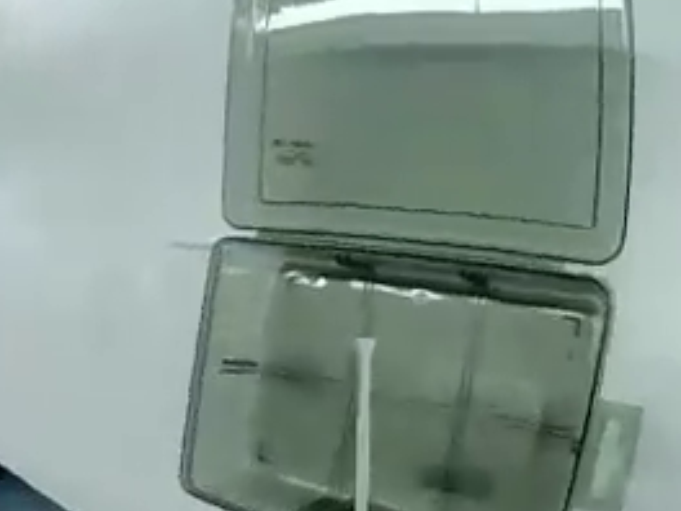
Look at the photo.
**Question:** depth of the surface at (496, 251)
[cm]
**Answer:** 18.5 cm

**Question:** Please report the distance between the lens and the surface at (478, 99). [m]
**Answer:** 0.191 m

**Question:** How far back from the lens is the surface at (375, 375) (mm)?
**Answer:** 239 mm

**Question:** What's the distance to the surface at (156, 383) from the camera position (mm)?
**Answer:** 300 mm

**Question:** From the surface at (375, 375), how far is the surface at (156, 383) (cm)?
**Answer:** 14.0 cm

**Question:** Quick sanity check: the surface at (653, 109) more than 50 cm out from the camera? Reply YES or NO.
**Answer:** NO

